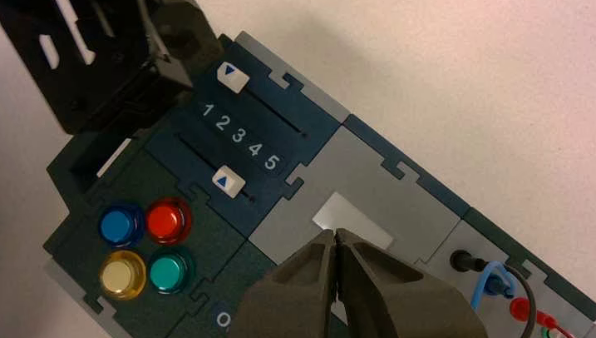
How far does the spot at pixel (511, 308) sit from the spot at pixel (386, 47)? Use a full sentence. Taking depth into account, the spot at pixel (386, 47) and the spot at pixel (511, 308) are 9.4 inches apart.
What's nearer the camera in this picture, the spot at pixel (386, 47) or the spot at pixel (283, 128)? Use a full sentence. Between the spot at pixel (386, 47) and the spot at pixel (283, 128), the lens is nearest to the spot at pixel (283, 128).
By how much does the camera's distance to the spot at pixel (366, 5) exceed its distance to the spot at pixel (242, 228)? Use a full sentence. The offset in depth of the spot at pixel (366, 5) relative to the spot at pixel (242, 228) is 4.1 inches.
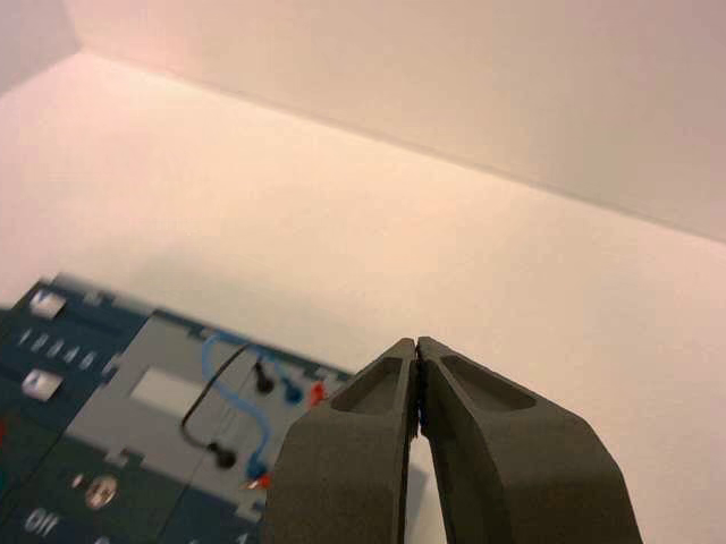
How far does the spot at pixel (471, 120) sit from the spot at pixel (138, 487)? Use a full sentence. Taking depth into account, the spot at pixel (138, 487) and the spot at pixel (471, 120) are 19.8 inches apart.
What's nearer the camera in this picture, the spot at pixel (137, 492) or the spot at pixel (503, 36)? Use a full sentence. Between the spot at pixel (137, 492) and the spot at pixel (503, 36), the lens is nearest to the spot at pixel (137, 492).
By how much does the camera's distance to the spot at pixel (179, 200) exceed its distance to the spot at pixel (310, 325)? Use a full sentence. The offset in depth of the spot at pixel (179, 200) relative to the spot at pixel (310, 325) is 4.3 inches.
